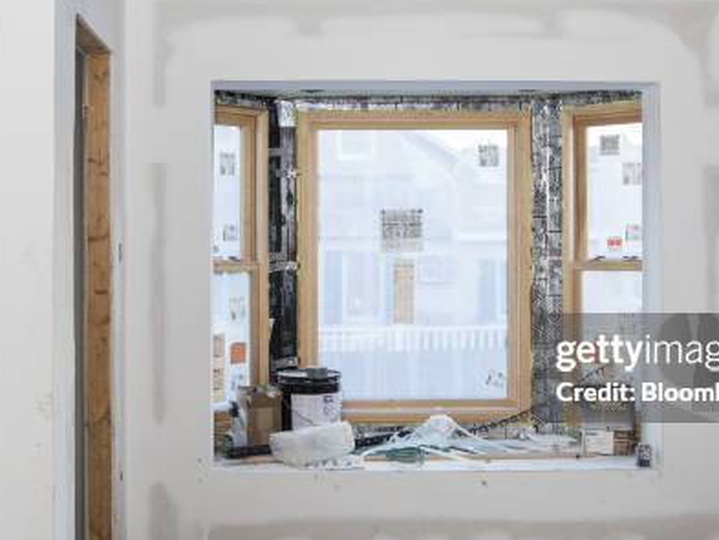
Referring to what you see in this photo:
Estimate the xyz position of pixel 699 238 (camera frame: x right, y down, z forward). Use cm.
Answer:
(149, -14, 453)

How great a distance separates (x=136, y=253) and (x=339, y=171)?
1653mm

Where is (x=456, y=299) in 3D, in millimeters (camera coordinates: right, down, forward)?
(544, 164, 5892)

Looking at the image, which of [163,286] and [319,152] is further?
[319,152]

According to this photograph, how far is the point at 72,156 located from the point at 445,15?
1853mm

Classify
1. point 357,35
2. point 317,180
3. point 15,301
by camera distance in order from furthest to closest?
point 317,180 → point 357,35 → point 15,301

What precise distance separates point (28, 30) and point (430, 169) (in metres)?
3.04

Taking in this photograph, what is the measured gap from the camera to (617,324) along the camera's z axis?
5678 mm

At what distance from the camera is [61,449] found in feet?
10.7

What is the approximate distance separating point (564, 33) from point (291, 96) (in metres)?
1.81

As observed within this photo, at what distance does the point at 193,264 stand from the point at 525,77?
1647 mm

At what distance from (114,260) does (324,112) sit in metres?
1.94

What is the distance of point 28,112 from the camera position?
3187 mm

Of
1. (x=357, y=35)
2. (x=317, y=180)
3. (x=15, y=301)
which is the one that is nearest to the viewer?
(x=15, y=301)

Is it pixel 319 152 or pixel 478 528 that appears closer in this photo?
pixel 478 528

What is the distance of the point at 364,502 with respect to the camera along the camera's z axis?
15.0ft

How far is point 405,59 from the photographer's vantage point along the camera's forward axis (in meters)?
4.53

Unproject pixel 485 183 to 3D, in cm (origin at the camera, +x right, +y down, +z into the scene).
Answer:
(71, -48, 587)

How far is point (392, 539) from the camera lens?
456cm

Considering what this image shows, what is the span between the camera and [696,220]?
4521 mm

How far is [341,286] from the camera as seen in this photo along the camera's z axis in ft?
19.4

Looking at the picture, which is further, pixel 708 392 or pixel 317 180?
pixel 317 180

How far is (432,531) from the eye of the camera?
4.56m
